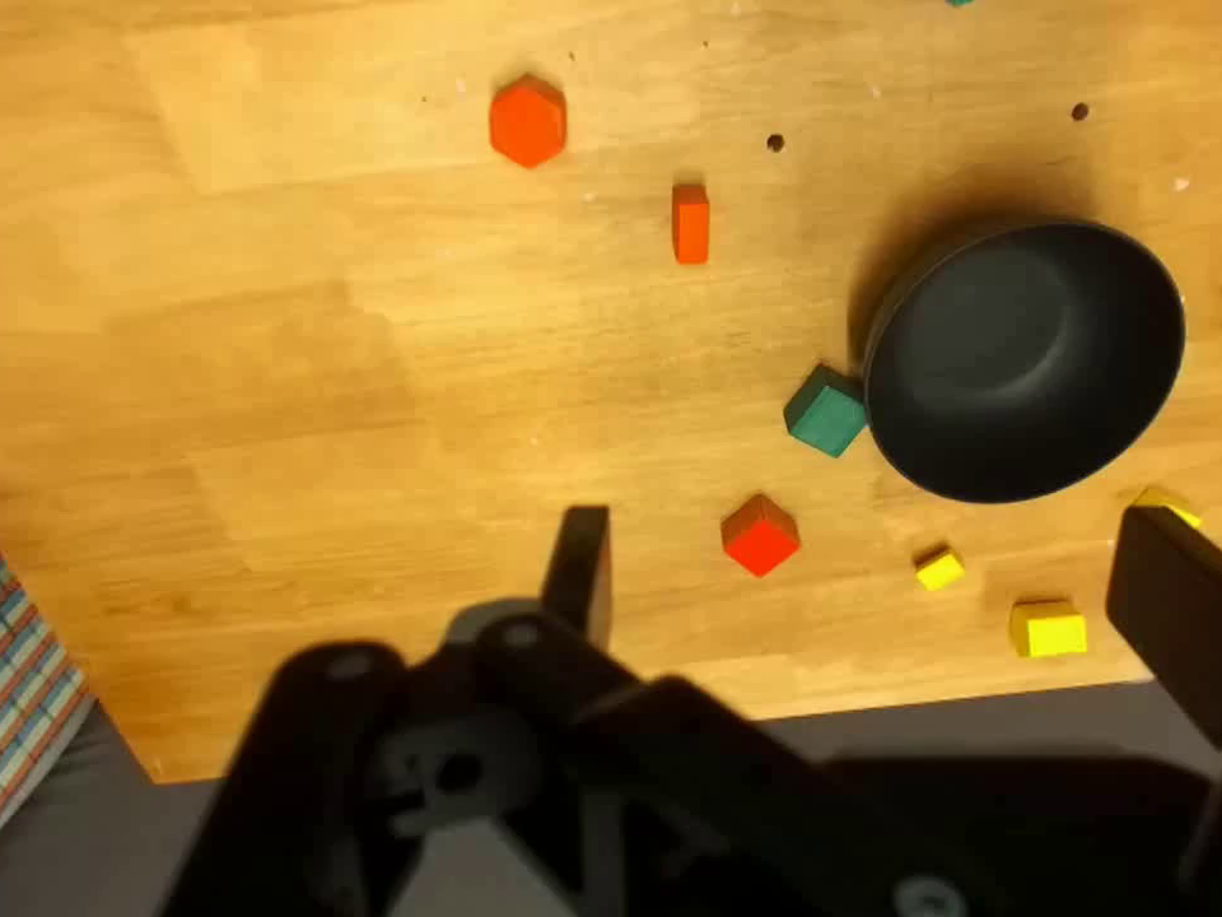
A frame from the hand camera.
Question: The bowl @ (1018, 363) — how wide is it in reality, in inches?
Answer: roughly 6.9 inches

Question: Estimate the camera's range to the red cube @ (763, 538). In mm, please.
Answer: roughly 599 millimeters

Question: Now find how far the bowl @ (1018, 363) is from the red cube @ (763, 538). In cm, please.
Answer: roughly 19.0 centimeters

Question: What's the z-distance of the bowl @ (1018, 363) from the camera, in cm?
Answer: roughly 56.3 centimeters

